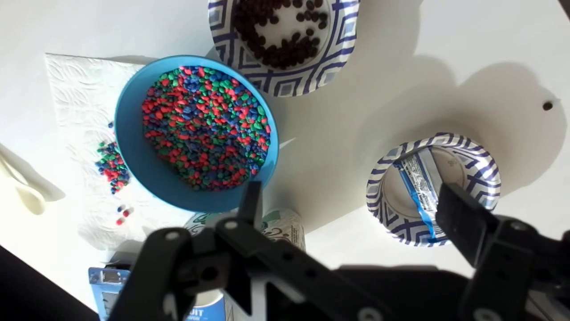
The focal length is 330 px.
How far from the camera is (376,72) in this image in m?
0.368

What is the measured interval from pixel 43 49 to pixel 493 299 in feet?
1.594

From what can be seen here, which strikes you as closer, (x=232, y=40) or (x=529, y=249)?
(x=529, y=249)

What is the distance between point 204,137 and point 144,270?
302mm

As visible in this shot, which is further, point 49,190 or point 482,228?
point 49,190

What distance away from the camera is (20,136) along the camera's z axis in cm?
43.5

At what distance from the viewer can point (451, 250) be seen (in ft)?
1.499

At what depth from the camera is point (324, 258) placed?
1.568 feet

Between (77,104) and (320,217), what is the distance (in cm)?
34.5

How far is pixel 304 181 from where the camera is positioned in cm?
43.0

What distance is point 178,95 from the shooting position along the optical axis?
35.8cm

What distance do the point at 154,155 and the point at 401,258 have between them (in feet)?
1.188

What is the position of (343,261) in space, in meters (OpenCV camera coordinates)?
(0.082, 0.146, 0.478)

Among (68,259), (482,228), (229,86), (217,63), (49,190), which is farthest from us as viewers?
(68,259)

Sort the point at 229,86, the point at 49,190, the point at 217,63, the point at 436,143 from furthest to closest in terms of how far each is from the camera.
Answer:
1. the point at 49,190
2. the point at 436,143
3. the point at 229,86
4. the point at 217,63

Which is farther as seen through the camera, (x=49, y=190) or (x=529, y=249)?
(x=49, y=190)

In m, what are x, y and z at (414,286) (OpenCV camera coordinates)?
(0.035, 0.034, 0.089)

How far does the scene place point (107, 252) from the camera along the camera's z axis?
499 mm

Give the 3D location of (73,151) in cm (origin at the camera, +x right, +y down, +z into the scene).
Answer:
(-28.5, -1.4, 43.7)

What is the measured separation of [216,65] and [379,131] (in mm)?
204

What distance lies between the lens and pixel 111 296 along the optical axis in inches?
18.96

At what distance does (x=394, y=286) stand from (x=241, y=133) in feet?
0.981

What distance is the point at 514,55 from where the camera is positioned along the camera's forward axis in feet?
1.149
